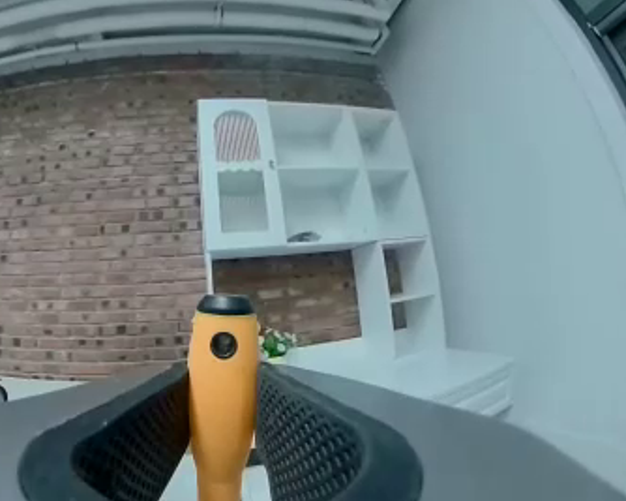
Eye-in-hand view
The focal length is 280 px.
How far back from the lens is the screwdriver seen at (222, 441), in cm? 9.8 centimeters.
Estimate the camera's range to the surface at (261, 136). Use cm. 107.0 centimeters.
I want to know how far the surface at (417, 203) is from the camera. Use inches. 52.9 inches.
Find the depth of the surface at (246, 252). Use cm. 107.8 centimeters.
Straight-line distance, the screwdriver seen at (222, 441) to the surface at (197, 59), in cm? 184.8 centimeters.
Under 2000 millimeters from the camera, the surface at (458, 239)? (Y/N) Y.
